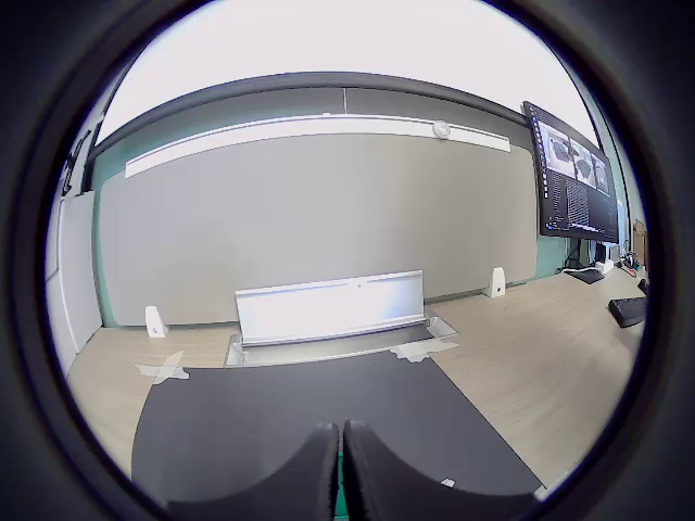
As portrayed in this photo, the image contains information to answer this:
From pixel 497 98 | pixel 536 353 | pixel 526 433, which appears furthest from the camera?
pixel 497 98

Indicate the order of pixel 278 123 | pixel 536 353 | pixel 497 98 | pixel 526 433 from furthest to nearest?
pixel 497 98 → pixel 278 123 → pixel 536 353 → pixel 526 433

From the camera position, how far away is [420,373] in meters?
0.347

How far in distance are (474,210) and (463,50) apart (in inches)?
15.66

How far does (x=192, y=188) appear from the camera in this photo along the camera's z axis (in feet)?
1.339

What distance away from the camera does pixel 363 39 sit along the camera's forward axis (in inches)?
15.36

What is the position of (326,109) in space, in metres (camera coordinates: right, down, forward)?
(-0.040, -0.263, 0.436)

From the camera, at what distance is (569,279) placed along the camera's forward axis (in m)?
0.611

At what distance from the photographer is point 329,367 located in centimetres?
37.6

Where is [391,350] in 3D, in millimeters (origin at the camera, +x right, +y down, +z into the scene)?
(56, 112, 412)

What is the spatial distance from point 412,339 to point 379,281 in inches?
4.39

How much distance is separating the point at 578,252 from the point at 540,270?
0.211 meters

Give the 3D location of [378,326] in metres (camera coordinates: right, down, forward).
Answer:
(0.046, 0.095, 0.509)

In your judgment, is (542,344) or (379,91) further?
(379,91)

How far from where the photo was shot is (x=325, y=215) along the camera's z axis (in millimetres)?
469

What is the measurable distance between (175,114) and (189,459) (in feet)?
1.736

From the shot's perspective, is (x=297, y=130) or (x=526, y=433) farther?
(x=297, y=130)

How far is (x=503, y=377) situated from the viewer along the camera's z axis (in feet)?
1.004

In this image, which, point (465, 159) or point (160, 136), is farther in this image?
point (465, 159)

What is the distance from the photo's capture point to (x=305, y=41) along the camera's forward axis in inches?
14.72

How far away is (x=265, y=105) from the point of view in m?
0.413

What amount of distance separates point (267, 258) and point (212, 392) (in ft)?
0.775

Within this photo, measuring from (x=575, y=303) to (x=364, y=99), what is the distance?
59.2 cm
